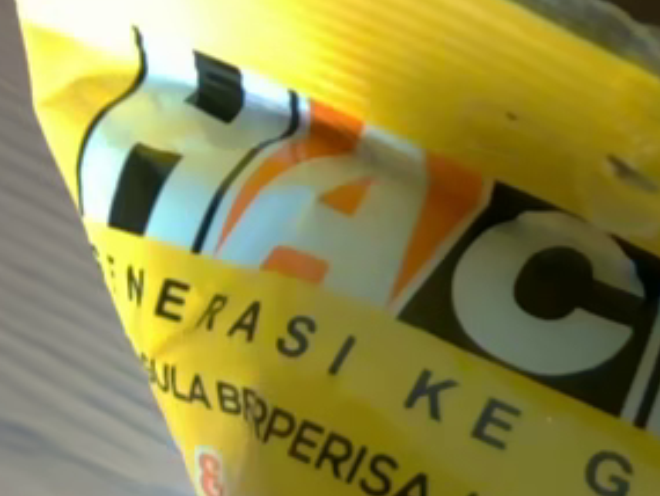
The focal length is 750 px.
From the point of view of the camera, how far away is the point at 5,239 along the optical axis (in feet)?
0.627

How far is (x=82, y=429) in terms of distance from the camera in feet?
0.662

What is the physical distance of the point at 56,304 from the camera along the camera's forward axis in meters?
0.192

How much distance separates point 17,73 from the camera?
0.176m

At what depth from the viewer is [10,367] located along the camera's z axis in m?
0.203

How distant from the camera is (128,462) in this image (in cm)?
20.0

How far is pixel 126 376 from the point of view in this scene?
19.1 cm

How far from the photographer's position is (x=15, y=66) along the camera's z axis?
0.575 feet

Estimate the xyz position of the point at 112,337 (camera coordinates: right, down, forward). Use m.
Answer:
(-0.051, 0.022, 0.189)

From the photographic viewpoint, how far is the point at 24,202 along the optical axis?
18.6 centimetres
